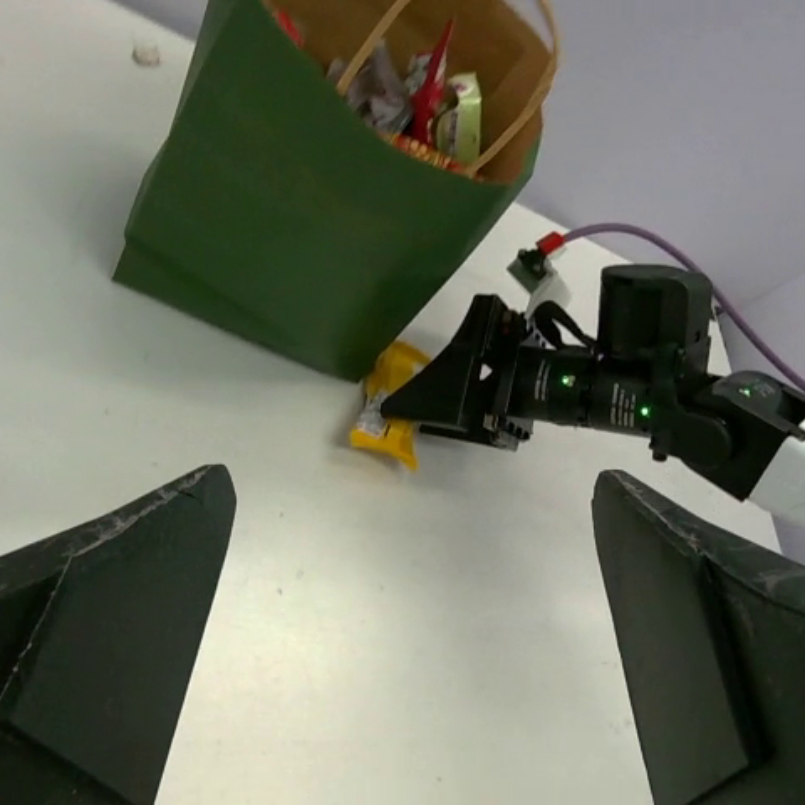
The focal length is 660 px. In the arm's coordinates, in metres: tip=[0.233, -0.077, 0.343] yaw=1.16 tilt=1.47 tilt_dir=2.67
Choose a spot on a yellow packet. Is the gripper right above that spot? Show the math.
Yellow packet: pixel (388, 436)
Where the gripper would land: (105, 687)
Error right in the picture ≈ 0.154 m
Error up in the picture ≈ 0.198 m
Picture right, in the arm's axes = (cos(yaw), sin(yaw)) = (cos(1.16), sin(1.16)) = (0.399, 0.917)
Picture up, in the arm's axes = (-sin(yaw), cos(yaw)) = (-0.917, 0.399)
Move = error right × picture right + error up × picture up = 0.154 × (0.399, 0.917) + 0.198 × (-0.917, 0.399) = (-0.120, 0.220) m
New position = tip + move = (0.233, -0.077) + (-0.120, 0.220) = (0.113, 0.143) m
Distance to move = √((-0.120)² + 0.220²) = 0.251 m
Lined up (within 0.02 m)? 0.251 ≥ 0.02, so no
